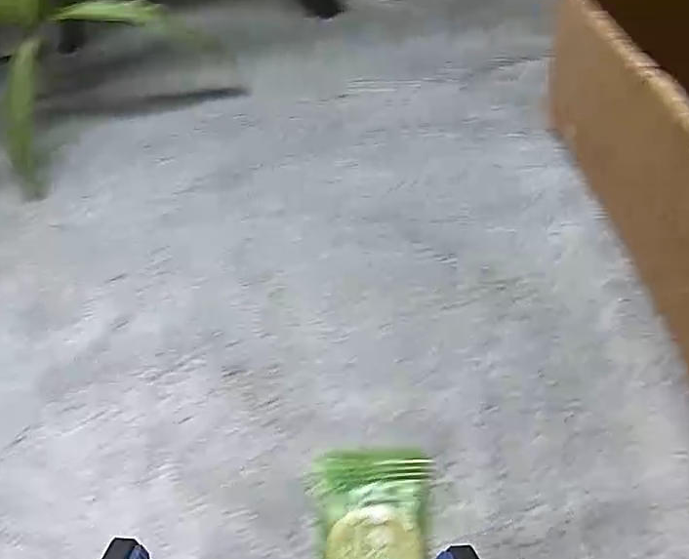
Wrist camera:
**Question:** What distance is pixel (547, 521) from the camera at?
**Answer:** 11.8 cm

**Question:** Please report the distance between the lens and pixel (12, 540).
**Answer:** 12.9 cm

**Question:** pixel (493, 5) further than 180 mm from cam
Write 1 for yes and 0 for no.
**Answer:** 1

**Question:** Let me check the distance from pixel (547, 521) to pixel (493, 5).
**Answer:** 20.1 cm

